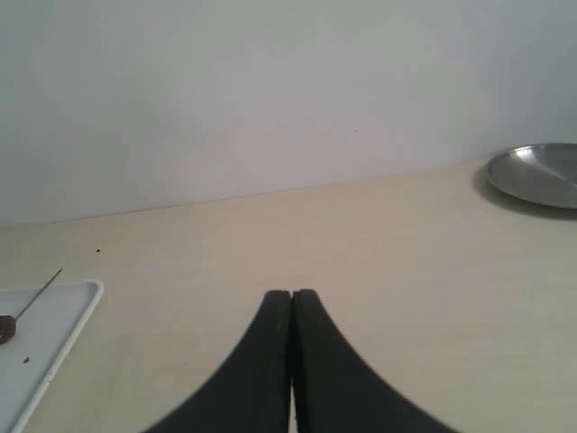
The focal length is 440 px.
**Question:** How far away from the viewer does the metal plate located at x=540, y=174 sit, in millimetres?
**Answer:** 606 mm, roughly.

**Question:** Are the camera and the surface at x=518, y=240 less than 300 mm apart? Return a boolean.
**Answer:** false

**Question:** I need to know which is nearer the camera, the surface at x=440, y=408 or the surface at x=351, y=195.
**Answer:** The surface at x=440, y=408 is in front.

**Question:** Tell me the distance from the camera to the surface at x=284, y=330. [millimetres]
**Answer:** I'd say 93 mm.

